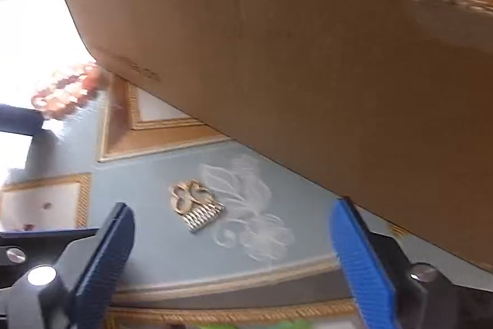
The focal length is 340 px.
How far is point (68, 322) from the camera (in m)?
0.061
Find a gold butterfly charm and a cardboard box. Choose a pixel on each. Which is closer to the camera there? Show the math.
Gold butterfly charm: at (194, 204), depth: about 15.7 cm
Cardboard box: at (467, 87), depth: about 7.5 cm
Depths: 7.5 < 15.7
Closer to the camera: cardboard box
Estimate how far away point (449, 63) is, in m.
0.075
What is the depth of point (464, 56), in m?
0.070
